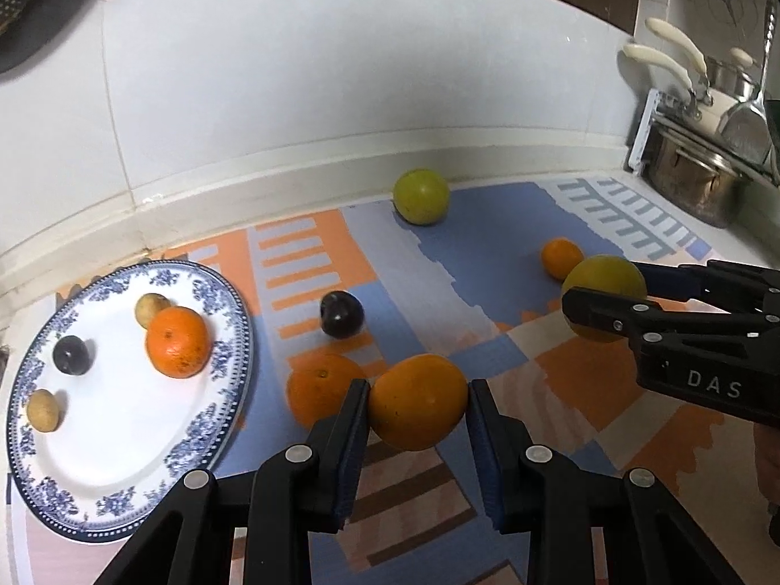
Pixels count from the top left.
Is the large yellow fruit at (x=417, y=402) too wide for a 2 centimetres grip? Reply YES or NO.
YES
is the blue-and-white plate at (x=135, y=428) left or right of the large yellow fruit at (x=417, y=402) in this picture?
left
